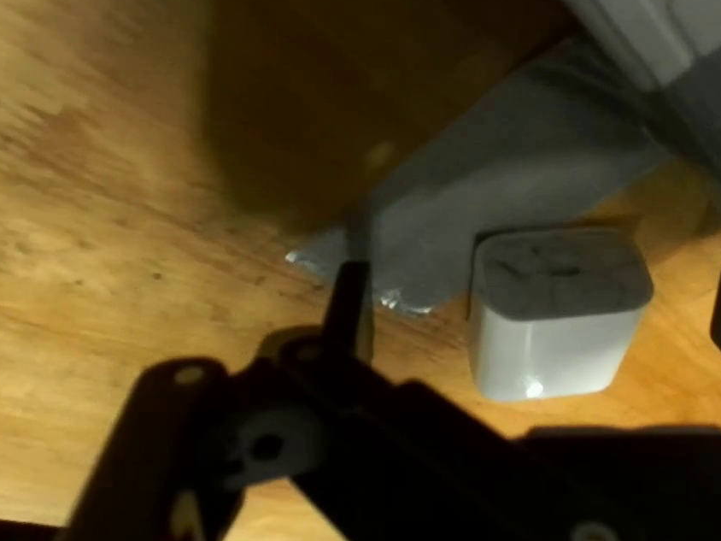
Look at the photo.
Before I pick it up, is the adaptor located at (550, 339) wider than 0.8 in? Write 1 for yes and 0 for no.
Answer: 1
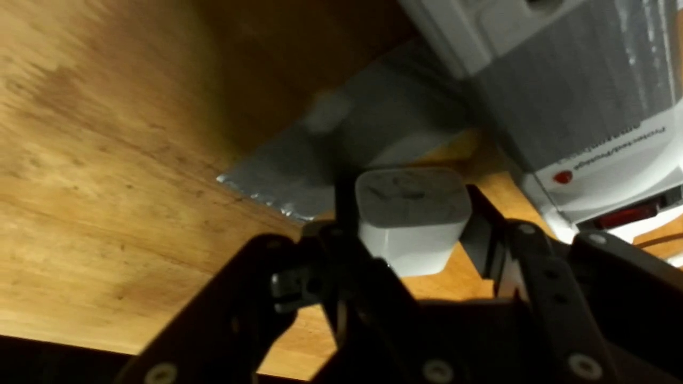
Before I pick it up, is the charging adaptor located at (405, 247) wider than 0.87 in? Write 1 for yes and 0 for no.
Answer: 1
